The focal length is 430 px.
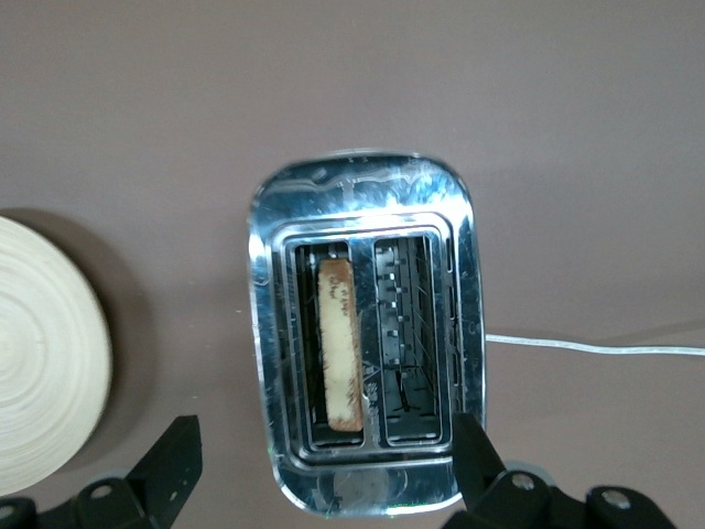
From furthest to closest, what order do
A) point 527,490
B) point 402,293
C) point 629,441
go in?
1. point 629,441
2. point 402,293
3. point 527,490

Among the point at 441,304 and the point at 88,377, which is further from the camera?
the point at 88,377

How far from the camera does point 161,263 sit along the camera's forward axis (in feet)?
1.51

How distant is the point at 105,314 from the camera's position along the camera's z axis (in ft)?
1.53

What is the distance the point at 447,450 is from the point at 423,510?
47 millimetres

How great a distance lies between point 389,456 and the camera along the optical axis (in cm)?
29.2

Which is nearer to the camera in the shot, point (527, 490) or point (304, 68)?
point (527, 490)

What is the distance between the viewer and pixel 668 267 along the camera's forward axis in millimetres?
447

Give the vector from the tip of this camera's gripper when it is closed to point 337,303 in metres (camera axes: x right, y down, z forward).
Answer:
(0.001, -0.038, 0.085)

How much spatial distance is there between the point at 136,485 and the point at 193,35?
1.491ft

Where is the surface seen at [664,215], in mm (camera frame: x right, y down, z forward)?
(325, -53, 443)

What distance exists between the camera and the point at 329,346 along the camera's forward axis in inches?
10.05

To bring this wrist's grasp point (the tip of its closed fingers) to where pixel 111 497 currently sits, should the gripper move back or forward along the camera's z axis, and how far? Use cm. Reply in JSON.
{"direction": "back", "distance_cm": 6.3}

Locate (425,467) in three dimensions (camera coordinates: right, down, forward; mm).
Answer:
(48, 137, 288)

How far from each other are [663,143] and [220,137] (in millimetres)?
460

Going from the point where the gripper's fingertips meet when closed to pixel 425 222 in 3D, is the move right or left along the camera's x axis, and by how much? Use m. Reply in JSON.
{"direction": "right", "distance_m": 0.056}

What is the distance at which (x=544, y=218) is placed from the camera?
44.6 cm

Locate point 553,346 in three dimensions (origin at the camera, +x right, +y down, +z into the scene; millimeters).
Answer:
(214, 87, 457)

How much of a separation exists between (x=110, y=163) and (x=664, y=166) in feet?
1.91

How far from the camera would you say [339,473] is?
291 millimetres

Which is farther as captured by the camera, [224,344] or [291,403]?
[224,344]

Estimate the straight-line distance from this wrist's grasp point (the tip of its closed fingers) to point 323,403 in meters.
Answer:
0.14

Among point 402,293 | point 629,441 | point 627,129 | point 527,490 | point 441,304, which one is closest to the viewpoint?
point 527,490

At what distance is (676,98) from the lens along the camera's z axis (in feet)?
1.42

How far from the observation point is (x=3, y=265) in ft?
1.43

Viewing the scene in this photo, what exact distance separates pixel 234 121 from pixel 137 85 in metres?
0.11

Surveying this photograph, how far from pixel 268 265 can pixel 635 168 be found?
396mm
